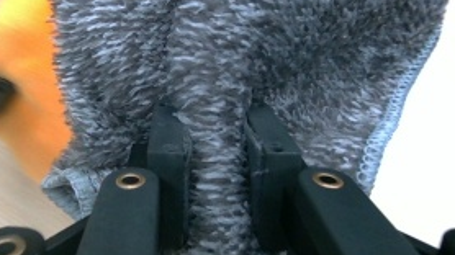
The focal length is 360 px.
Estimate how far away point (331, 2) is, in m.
0.090
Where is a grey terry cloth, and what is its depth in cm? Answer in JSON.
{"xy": [234, 7], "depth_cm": 8.2}
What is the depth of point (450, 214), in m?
0.215
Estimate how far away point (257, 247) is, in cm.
8.0
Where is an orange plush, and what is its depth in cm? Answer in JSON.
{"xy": [13, 54], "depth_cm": 11.4}
